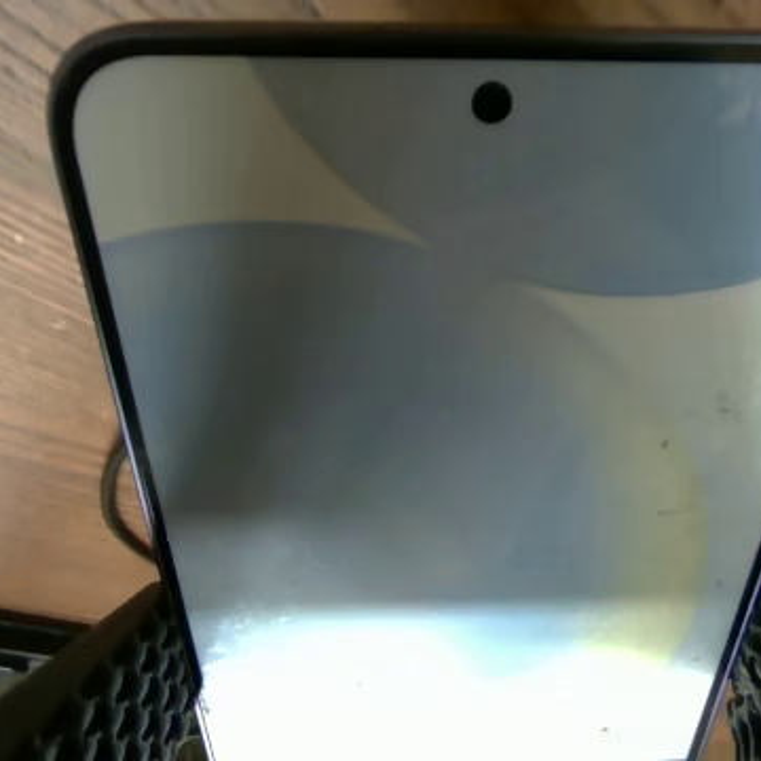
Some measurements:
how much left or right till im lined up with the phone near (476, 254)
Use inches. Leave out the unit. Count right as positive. 0.2
